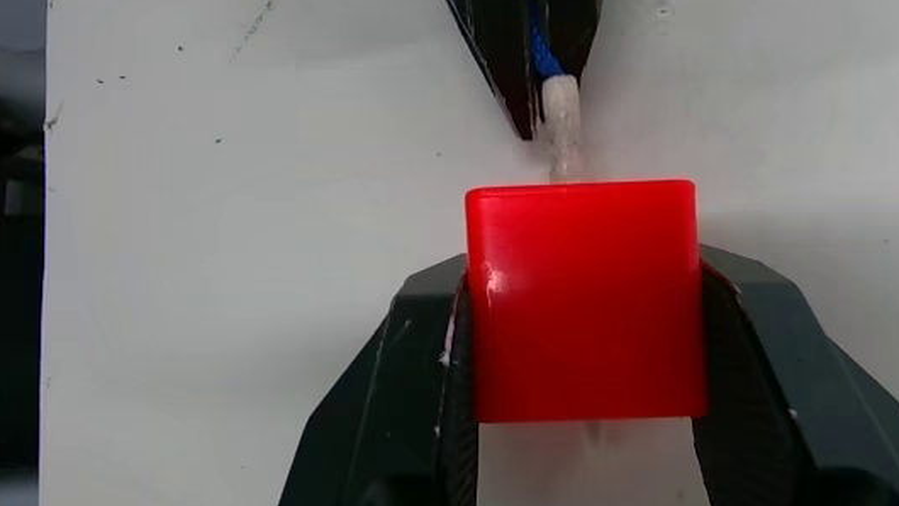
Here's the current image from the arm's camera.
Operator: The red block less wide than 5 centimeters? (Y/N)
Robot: Y
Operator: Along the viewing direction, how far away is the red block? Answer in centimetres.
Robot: 8.1
